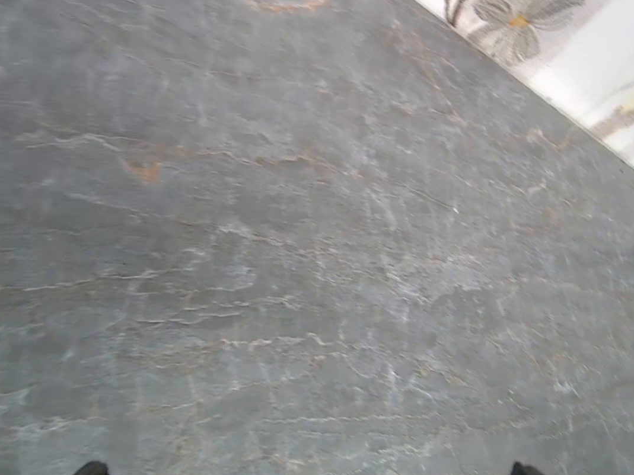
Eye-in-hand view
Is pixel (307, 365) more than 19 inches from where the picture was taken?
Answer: No
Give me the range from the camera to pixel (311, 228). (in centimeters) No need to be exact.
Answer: 26 centimeters
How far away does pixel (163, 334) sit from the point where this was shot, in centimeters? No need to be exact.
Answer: 20 centimeters
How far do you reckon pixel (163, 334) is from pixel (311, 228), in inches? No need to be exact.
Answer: 4 inches
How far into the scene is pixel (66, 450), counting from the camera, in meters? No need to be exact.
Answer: 0.17 meters
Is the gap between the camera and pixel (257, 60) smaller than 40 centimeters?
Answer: Yes
